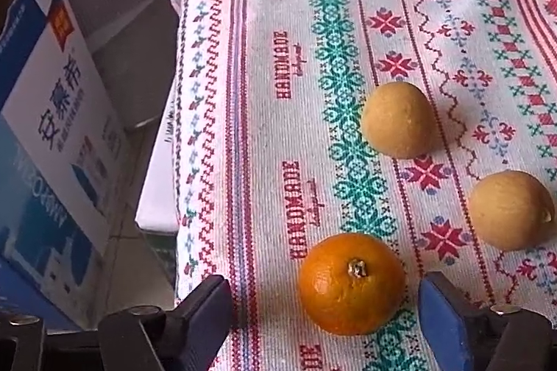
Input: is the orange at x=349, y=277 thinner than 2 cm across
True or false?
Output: False
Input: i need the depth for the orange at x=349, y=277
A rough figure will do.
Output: About 15 cm
